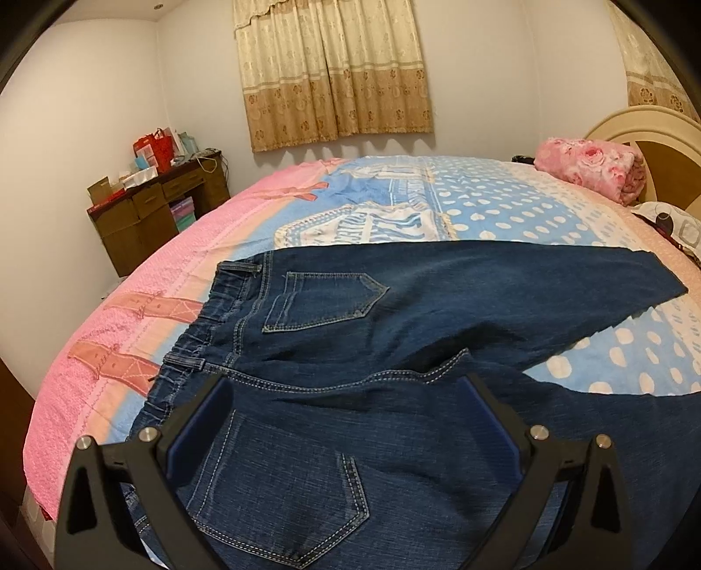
Query: i need the depth for the bed at <175, 246>
In cm, please.
Result: Around 49.2 cm.
Query: Is the spot at pixel <341, 180> in front of the spot at pixel <186, 443>, as seen from the camera? True or false?
Result: False.
Query: Tell me how far into the scene the spot at pixel <184, 267> sits, measured from the camera. In cm, please.
Result: Around 41.9 cm.
Query: in the picture how much farther away the spot at pixel <479, 106> is than the spot at pixel <392, 393>
In cm, please.
Result: Around 132.3 cm.
Query: Between the spot at pixel <392, 393> and the bed at <175, 246>, what's the distance (cm)?
Result: Around 53.2 cm.
Query: is the spot at pixel <242, 411> nearer to camera compared to the spot at pixel <382, 503>
True or false?
Result: False.
